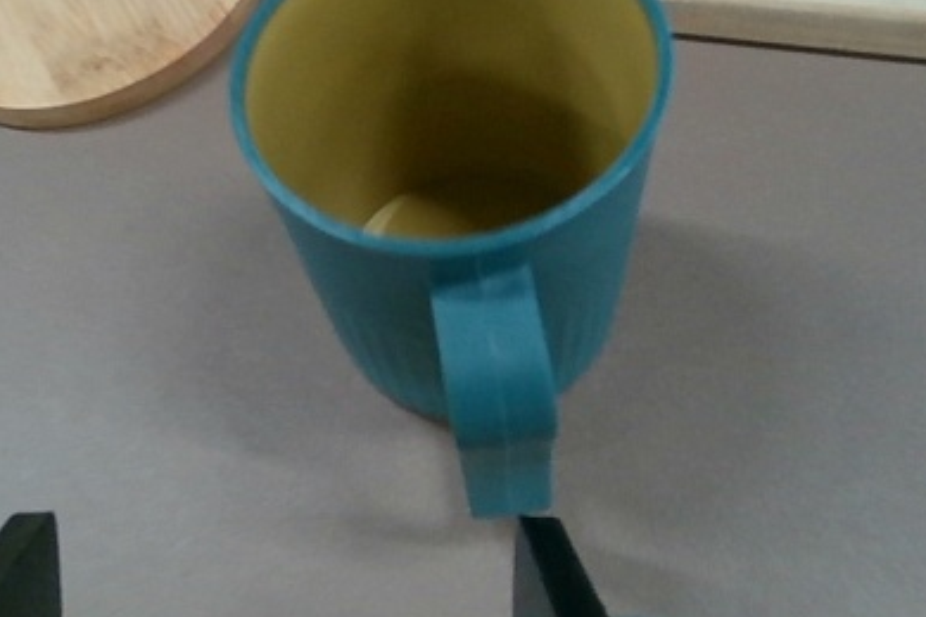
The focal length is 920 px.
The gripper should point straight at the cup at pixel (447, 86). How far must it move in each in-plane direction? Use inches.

The move is 1.4 in right and 3.7 in up.

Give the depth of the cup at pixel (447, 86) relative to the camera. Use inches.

Maybe 9.0 in.

